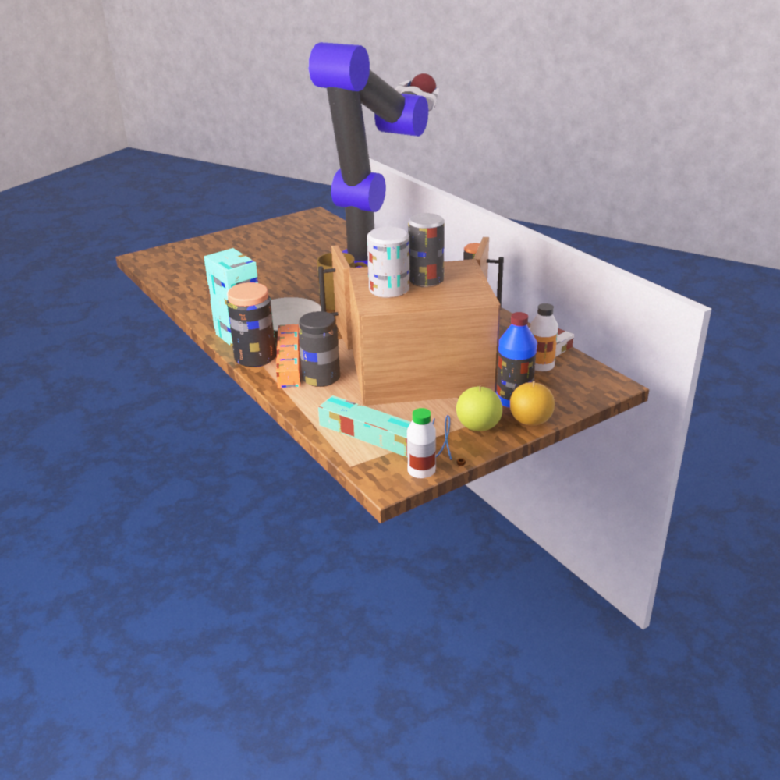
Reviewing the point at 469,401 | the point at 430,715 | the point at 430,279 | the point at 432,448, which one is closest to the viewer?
the point at 432,448

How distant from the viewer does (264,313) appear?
1.664 metres

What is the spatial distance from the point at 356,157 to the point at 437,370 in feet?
2.015

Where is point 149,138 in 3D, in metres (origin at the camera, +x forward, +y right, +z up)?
(5.393, -1.506, 1.574)

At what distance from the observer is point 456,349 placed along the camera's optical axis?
155.2 cm

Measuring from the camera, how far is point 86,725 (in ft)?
6.048

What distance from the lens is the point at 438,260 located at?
1563mm

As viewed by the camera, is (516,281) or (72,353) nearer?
(516,281)

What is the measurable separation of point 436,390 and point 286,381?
0.941ft

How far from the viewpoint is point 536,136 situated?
13.275 ft

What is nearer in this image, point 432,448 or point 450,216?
point 432,448

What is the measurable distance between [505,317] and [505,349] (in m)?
0.370

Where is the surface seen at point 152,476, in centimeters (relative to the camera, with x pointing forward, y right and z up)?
(258.2, -71.2, -25.8)

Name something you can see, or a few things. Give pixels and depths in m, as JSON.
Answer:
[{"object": "can", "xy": [427, 249], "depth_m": 1.544}]

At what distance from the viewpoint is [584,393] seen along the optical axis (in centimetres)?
161.0

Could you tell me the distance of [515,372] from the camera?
153.3 centimetres

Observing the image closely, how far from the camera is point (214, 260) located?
1.728 m

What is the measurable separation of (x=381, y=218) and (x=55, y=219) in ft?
8.689
